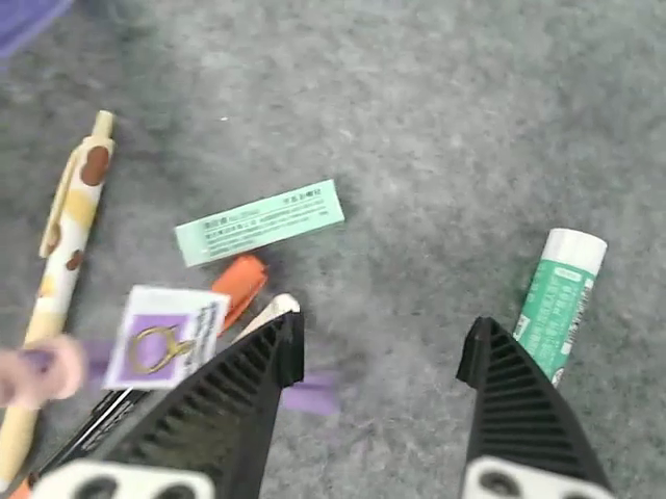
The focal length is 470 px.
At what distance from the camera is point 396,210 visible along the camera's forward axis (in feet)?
0.61

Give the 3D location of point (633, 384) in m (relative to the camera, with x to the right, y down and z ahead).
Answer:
(0.113, 0.052, 0.183)

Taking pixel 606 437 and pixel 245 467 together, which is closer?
pixel 245 467

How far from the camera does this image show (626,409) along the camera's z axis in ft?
0.60

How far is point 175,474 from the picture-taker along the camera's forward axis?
7.3 centimetres

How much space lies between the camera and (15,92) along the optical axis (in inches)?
7.33

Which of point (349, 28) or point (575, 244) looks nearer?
point (575, 244)

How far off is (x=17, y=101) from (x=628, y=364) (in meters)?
0.26

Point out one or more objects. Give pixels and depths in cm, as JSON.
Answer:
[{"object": "green slip", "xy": [261, 220], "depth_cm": 16.8}, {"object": "green glue stick", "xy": [557, 296], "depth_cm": 16.6}, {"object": "paper tag", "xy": [168, 335], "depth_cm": 14.4}]

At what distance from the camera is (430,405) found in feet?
0.60

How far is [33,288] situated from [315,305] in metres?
0.11

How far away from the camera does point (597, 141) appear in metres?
0.19

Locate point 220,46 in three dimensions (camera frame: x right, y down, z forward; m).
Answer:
(-0.050, -0.082, 0.190)

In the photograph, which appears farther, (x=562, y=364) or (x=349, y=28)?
(x=349, y=28)

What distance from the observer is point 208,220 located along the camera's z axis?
0.17 m

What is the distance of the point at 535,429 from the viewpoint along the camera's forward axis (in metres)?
0.09

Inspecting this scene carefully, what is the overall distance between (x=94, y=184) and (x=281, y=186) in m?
0.07
